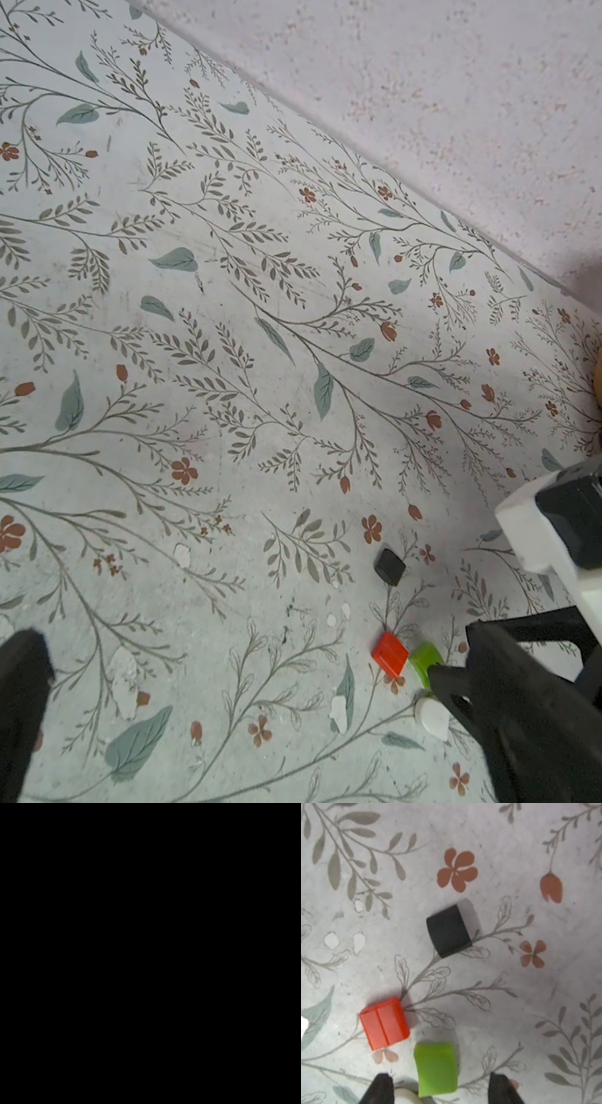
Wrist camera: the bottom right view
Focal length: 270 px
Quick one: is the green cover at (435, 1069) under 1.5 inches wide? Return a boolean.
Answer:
True
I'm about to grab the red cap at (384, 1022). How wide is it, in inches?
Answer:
0.7
